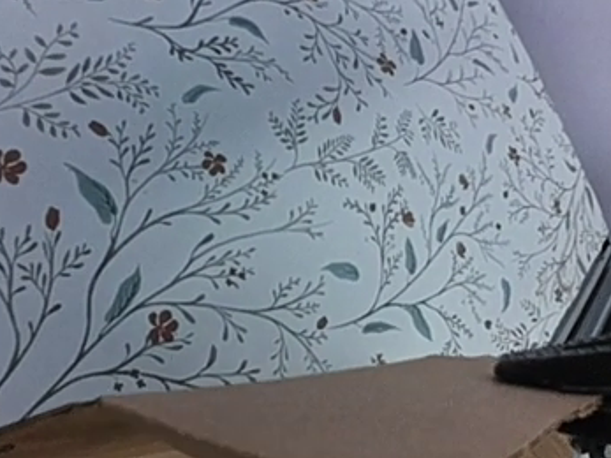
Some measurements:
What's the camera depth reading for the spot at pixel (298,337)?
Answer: 301 millimetres
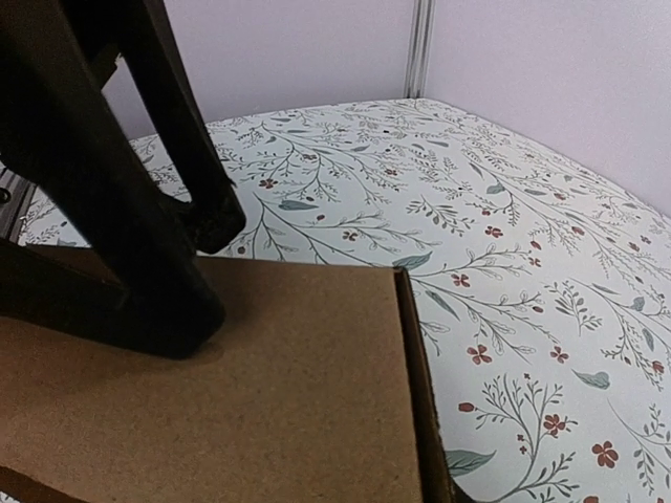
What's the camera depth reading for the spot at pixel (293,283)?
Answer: 77 millimetres
